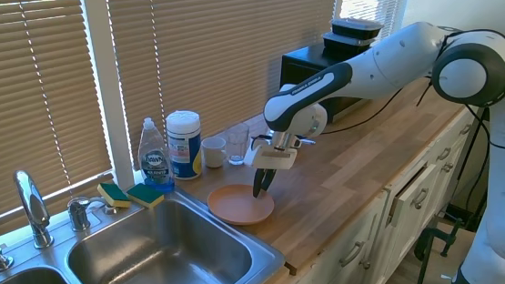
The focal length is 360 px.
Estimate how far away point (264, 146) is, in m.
1.026
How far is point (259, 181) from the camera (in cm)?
108.8
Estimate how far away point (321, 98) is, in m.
0.837
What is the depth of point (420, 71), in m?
0.731
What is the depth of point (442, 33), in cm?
70.2
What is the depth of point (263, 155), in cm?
103.9
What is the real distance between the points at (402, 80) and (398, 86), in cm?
2.3
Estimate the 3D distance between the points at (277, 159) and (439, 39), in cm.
51.7
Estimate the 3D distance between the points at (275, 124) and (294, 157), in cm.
25.8
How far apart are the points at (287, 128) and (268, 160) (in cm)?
16.5
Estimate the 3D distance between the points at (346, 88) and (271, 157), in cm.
33.0
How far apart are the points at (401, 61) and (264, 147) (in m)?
0.413
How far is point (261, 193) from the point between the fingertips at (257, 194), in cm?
1.3
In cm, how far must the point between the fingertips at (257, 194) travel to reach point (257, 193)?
2.3
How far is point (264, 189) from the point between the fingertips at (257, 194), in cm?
2.4
